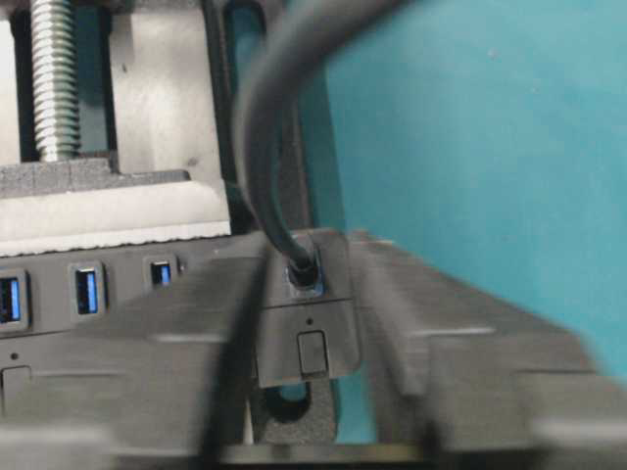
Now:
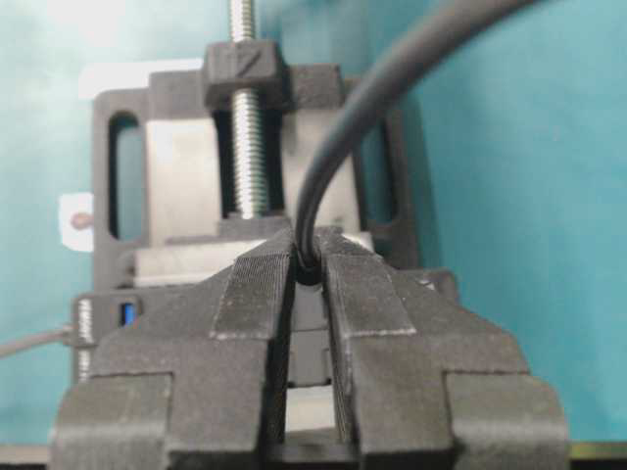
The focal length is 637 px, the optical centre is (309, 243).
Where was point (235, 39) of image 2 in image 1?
out of view
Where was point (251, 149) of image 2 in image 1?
[56, 61]
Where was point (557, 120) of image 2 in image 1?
[497, 30]
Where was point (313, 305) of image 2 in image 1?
[137, 286]
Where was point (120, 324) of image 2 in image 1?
out of view
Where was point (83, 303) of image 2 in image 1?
out of view
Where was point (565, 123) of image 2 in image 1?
[507, 34]
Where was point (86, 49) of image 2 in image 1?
out of view
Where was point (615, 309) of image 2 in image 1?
[568, 276]
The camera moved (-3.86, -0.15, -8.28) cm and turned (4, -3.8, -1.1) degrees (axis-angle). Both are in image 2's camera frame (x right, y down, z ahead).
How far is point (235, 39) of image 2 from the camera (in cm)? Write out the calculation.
Same point in image 1: out of view, so can't triangulate
Depth by eye ~ 30.8 cm
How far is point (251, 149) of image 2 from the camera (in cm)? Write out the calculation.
Same point in image 1: (56, 61)
Lens distortion: small
Without the rotation = (56, 61) rotated by (-4, 3.8, 1.1) degrees = (111, 108)
Disparity in x = 111 - 251 = -140 px
Pixels from centre = 111 - 309 = -198 px
Depth = (focal length * move right - pixels from centre * move ahead) / disparity = (637 * (-3.86) - (-198) * (-8.28)) / (-140) = (-2458.82 - 1639.44) / (-140) = -4098.26 / (-140) = 29.3 cm
